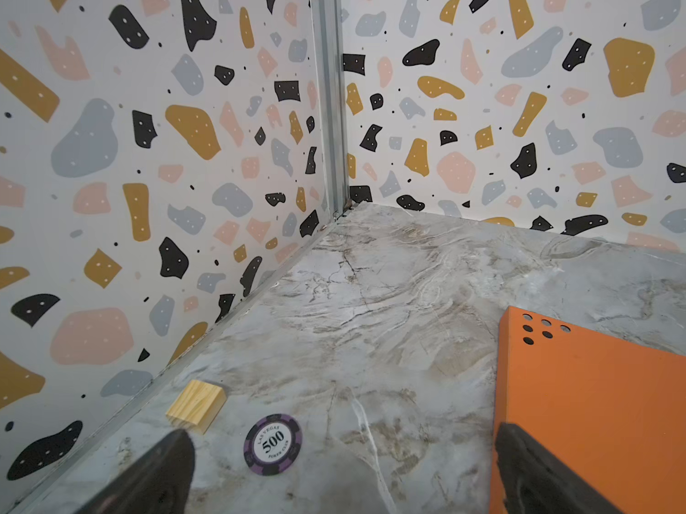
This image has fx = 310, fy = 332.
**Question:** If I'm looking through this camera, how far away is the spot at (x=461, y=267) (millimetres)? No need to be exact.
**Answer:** 369 mm

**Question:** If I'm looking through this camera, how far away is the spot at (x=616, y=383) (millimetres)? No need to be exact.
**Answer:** 208 mm

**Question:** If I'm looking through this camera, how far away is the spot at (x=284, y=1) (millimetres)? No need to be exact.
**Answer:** 399 mm

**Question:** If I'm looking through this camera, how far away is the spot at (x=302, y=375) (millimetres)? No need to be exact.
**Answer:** 257 mm

